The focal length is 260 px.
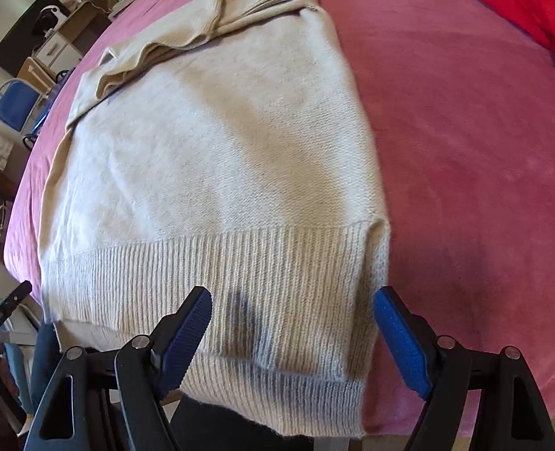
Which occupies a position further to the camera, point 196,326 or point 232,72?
point 232,72

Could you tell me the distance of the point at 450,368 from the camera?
0.054m

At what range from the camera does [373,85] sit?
0.437 feet

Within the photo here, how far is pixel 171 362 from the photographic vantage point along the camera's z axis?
0.069 meters

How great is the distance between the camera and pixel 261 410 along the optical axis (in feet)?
0.383

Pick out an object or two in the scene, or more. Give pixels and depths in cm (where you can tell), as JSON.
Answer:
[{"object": "crumpled red garment", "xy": [553, 28]}, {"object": "pink plush blanket", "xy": [482, 203], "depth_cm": 9.5}]

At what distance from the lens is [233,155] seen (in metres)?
0.147

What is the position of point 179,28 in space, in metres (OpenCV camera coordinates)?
(-0.114, -0.220, 0.210)

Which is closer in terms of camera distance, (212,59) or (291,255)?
(291,255)

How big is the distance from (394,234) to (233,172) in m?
0.093

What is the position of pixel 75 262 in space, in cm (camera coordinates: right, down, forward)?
(-19.1, 3.5, 18.5)

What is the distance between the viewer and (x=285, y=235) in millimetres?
125

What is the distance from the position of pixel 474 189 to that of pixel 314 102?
0.338 ft

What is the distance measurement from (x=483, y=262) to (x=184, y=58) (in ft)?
0.940

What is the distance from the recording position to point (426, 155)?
11.2 centimetres

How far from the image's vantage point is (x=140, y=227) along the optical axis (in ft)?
0.529

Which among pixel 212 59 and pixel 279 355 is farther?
pixel 212 59

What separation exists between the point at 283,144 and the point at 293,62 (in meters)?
0.074
